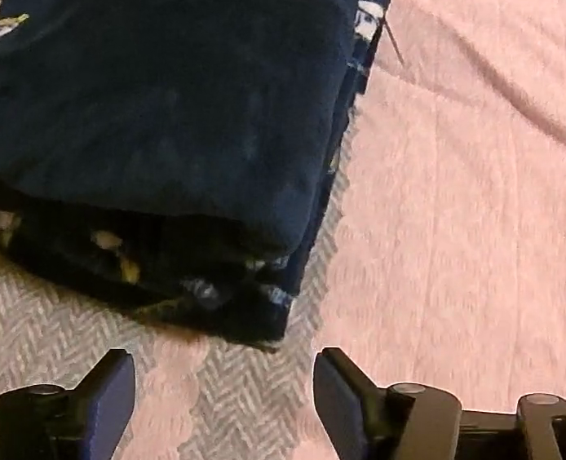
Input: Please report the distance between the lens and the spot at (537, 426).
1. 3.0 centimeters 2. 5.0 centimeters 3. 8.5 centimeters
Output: 3
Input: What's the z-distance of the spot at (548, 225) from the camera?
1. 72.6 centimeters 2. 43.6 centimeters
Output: 2
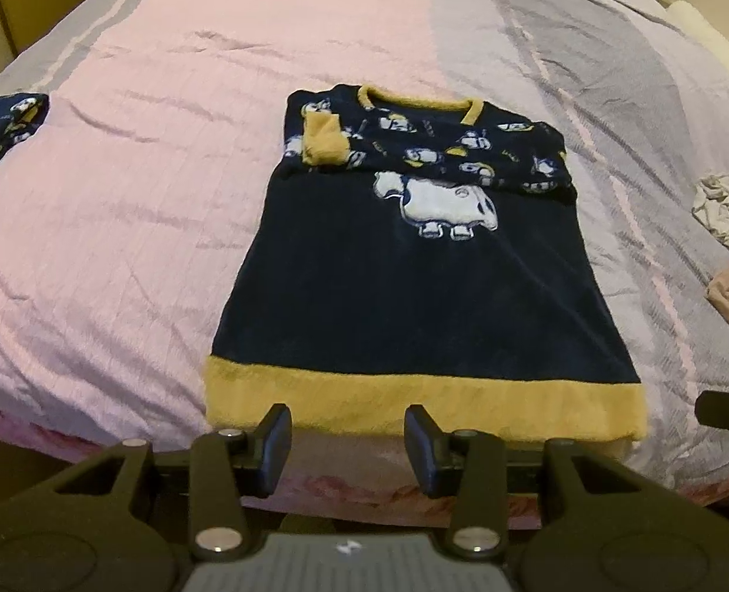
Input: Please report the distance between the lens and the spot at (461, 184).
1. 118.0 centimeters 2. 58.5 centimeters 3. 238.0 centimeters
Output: 2
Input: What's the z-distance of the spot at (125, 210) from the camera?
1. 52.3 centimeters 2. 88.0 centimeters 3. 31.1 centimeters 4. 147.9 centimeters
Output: 1
